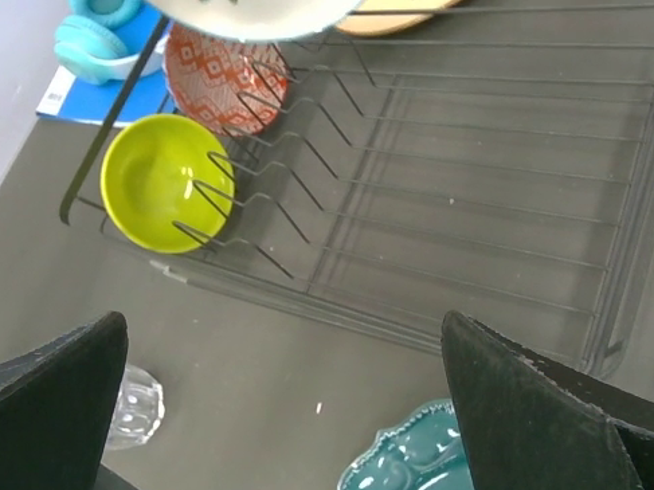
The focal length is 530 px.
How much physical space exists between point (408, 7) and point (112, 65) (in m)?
0.340

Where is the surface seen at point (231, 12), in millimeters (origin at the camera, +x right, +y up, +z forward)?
(-69, 168, 377)

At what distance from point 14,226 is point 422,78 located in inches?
20.00

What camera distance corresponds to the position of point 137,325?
1.582 ft

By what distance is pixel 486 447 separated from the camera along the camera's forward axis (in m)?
0.117

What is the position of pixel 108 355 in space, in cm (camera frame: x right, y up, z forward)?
(-5.6, -2.8, 13.0)

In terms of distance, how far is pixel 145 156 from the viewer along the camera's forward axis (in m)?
0.422

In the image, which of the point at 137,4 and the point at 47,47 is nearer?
the point at 137,4

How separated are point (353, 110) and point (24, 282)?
0.411m

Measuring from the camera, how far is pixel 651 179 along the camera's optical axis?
14.05 inches

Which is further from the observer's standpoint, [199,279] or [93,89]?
[93,89]

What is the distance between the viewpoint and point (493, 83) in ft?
1.424

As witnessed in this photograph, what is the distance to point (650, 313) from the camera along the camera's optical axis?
1.075 ft

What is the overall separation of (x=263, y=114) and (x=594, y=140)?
0.884 ft

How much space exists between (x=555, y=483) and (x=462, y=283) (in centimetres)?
29.8

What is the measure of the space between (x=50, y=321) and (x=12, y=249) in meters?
0.137

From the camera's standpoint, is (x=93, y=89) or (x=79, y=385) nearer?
(x=79, y=385)

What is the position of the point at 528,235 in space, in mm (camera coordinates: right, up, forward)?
(140, 6, 375)

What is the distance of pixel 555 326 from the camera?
1.133ft

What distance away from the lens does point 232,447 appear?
1.311 feet

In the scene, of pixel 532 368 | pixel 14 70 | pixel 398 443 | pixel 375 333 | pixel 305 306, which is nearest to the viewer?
pixel 532 368

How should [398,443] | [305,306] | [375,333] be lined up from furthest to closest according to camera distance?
[305,306]
[375,333]
[398,443]

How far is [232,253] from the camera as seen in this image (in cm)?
47.1
